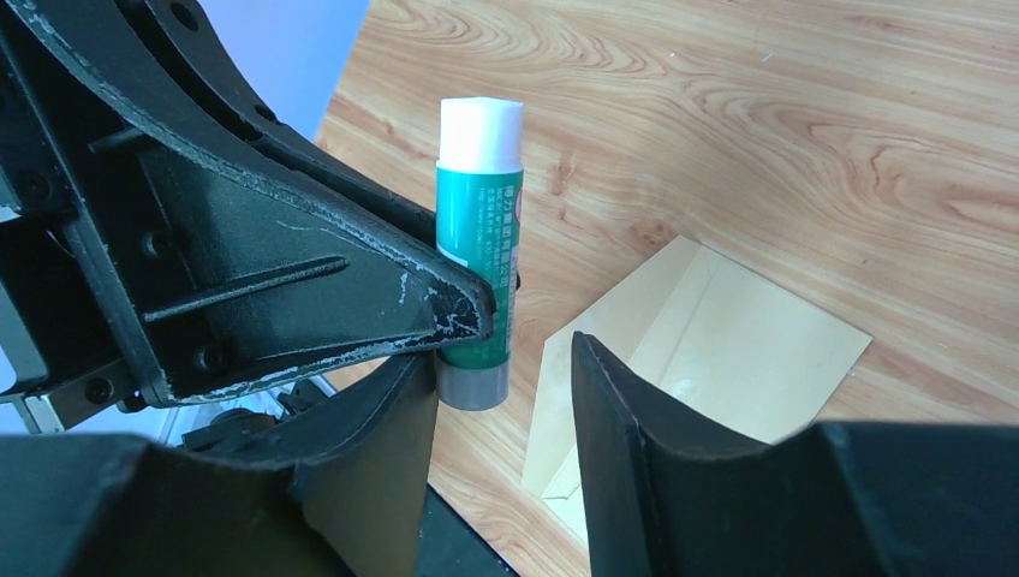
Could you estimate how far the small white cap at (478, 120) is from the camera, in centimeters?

10 cm, roughly.

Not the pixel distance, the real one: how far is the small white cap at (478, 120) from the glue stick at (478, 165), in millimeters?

roughly 9 mm

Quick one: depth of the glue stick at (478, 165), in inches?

4 in or so.

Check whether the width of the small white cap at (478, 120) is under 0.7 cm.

No.

